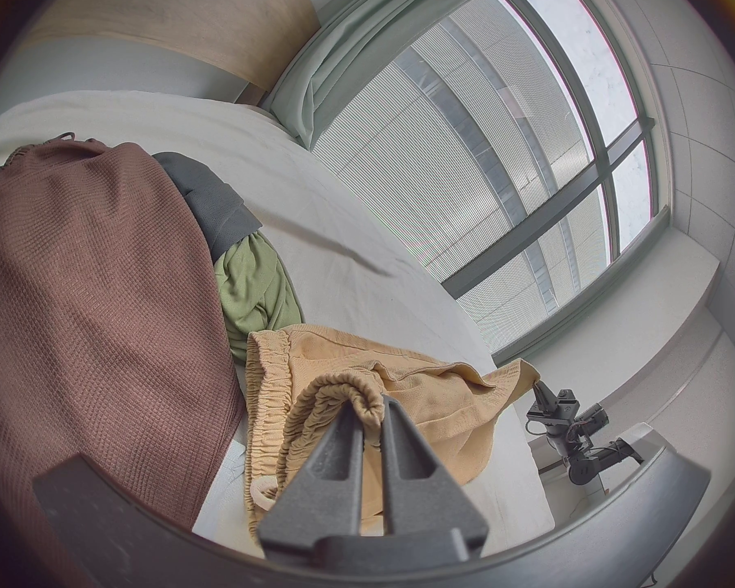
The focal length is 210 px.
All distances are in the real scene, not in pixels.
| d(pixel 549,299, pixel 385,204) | 63.0 in |
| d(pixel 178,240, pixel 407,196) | 44.6 in |
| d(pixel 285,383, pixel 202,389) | 2.3 in |
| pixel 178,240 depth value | 4.9 in |
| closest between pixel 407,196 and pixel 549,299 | pixel 407,196 |
